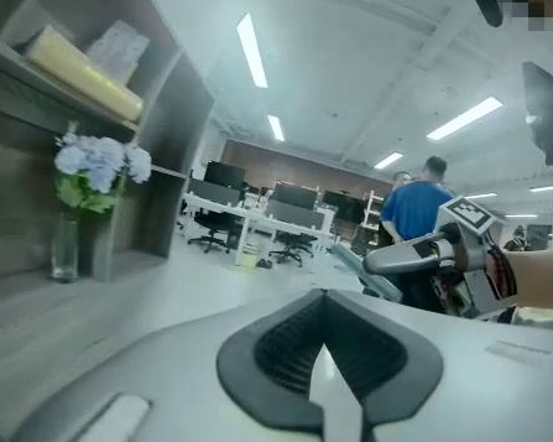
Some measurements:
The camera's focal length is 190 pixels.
- which is nearer, pixel (490,258) or pixel (434,133)
Answer in a sentence.
- Of pixel (490,258) and pixel (434,133), nearest the camera position is pixel (490,258).
- Estimate the camera's range to the utility knife at (353,261). Answer in a sentence.
- From the lens, the utility knife at (353,261) is about 0.21 metres away.
- How far away does pixel (416,170) sit from the point where this was shot? Tell me briefly.
- The scene depth at pixel (416,170) is 3.82 metres.
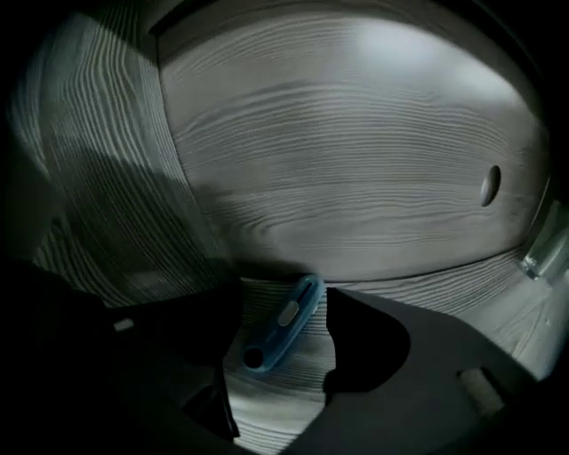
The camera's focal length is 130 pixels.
- which is nearer, pixel (344,139) or pixel (329,257)
Answer in a sentence.
- Of pixel (344,139) and pixel (329,257), nearest the camera position is pixel (344,139).
- Estimate the camera's range to pixel (293,195). Tell me briefly.
- From the lens, pixel (293,195) is about 0.09 metres away.
- How far away does pixel (320,140) sit from the point where this was shot? Tell me briefly.
- The scene depth at pixel (320,140) is 0.07 metres.
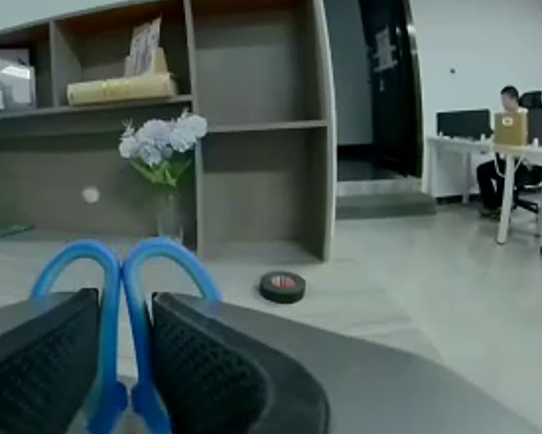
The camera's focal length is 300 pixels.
- which is nearer, pixel (385,144) or the scissors at (125,281)
Answer in a sentence.
- Of pixel (385,144) and the scissors at (125,281), nearest the camera position is the scissors at (125,281).
- Estimate the camera's range to pixel (60,60). Tell me briefly.
- From the lens, pixel (60,60) is about 0.47 metres away.
- How far away does pixel (2,2) sit from the point where this was shot? Tell me briefly.
- The scene depth at pixel (2,2) is 0.48 metres.
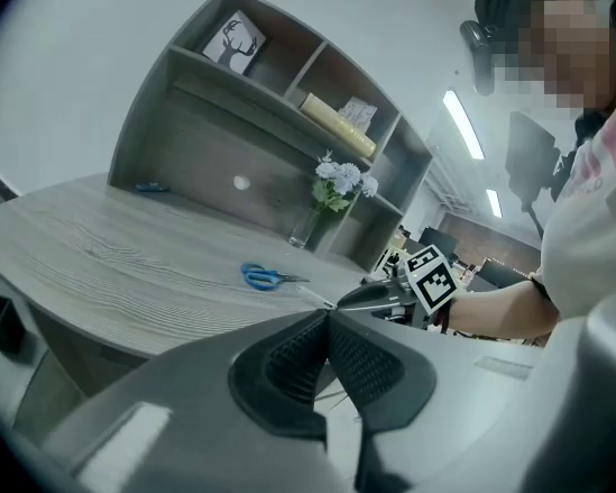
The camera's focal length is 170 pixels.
- which is nearer, pixel (465,194) or the scissors at (261,276)
Answer in a sentence.
- Of pixel (465,194) and the scissors at (261,276), nearest the camera position is the scissors at (261,276).
- Estimate the camera's range to pixel (467,271). Tell me briefly.
- From the lens, pixel (467,271) is about 1.73 metres away.
- How far away does pixel (196,323) sit from the point where this was shot? Tell me briefly.
- The scene depth at pixel (196,323) is 0.17 metres.
